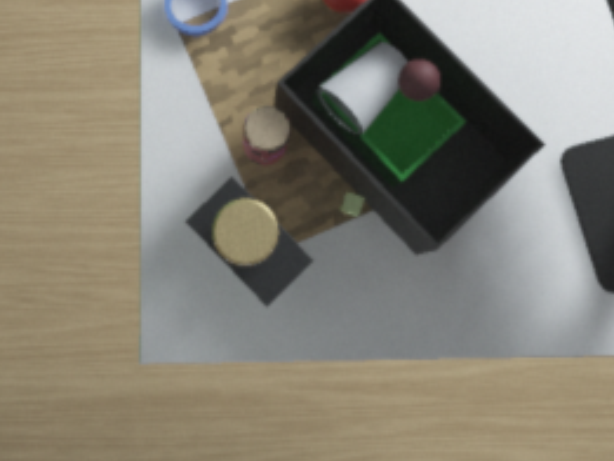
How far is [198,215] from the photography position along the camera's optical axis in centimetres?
134.6

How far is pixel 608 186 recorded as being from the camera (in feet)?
4.951

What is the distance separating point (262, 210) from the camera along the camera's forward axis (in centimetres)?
131.6

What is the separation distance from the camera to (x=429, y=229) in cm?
149.6

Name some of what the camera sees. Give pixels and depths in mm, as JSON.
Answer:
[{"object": "jar", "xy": [267, 135], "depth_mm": 1341}, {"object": "can", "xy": [245, 231], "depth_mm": 1313}, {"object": "cup", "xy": [365, 85], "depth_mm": 1362}]

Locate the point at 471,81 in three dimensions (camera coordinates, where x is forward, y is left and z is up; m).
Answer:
(1.360, -0.220, 0.200)

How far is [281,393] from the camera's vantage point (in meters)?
2.377

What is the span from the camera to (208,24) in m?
1.474

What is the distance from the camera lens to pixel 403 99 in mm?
1503

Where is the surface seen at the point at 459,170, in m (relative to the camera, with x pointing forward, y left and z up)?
(1.504, -0.223, 0.090)

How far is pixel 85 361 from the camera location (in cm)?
235.5
